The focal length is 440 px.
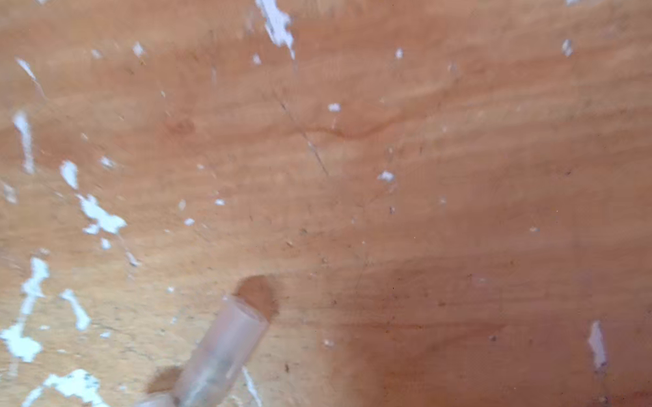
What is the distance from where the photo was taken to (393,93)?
14.8 centimetres

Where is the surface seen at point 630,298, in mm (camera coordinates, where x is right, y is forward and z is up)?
(84, 135, -26)

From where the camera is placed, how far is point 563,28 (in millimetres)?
146

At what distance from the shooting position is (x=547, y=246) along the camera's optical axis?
0.14 meters

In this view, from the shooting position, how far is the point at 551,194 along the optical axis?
140mm

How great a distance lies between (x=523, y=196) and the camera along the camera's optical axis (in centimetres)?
14.1

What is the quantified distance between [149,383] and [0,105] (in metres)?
0.12

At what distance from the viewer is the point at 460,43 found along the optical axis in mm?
148

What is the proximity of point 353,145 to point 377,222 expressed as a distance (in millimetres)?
25

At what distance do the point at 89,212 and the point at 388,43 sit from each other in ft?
0.39

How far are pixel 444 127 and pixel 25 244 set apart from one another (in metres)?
0.15

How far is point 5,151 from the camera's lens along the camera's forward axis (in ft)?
0.51

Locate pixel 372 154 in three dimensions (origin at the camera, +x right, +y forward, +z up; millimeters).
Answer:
(14, 146, 14)

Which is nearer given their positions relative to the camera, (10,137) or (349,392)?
(349,392)

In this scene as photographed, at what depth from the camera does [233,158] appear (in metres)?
0.15

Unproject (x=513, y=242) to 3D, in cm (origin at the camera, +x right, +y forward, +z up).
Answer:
(5.4, 13.9, -1.2)

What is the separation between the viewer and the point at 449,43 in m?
0.15

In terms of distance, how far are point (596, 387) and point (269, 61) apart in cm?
13.6

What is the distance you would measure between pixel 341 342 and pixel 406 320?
21 millimetres

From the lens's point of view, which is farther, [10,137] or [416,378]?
[10,137]

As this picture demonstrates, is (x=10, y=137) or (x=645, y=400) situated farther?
(x=10, y=137)
